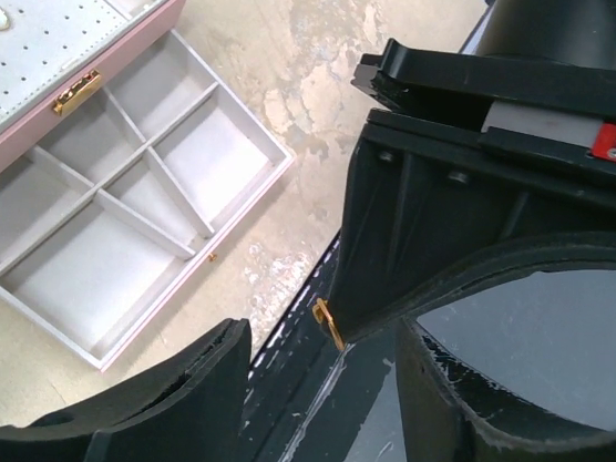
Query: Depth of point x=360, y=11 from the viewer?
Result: 53.6 centimetres
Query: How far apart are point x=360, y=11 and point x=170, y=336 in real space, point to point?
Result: 40.2 centimetres
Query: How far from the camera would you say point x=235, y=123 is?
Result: 41.5 centimetres
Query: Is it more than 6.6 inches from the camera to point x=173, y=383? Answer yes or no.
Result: No
